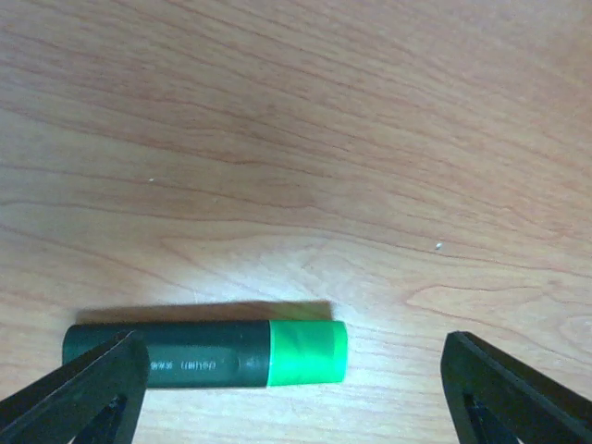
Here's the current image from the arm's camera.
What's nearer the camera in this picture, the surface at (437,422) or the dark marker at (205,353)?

Closer: the dark marker at (205,353)

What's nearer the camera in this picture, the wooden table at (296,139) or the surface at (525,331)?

Closer: the wooden table at (296,139)

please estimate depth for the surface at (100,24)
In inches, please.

Maybe 4.8 inches.

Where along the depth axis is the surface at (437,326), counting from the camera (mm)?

I'd say 174 millimetres.

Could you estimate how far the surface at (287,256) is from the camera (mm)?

Roughly 151 millimetres from the viewpoint.

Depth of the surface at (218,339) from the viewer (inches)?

The camera is 5.4 inches from the surface at (218,339).

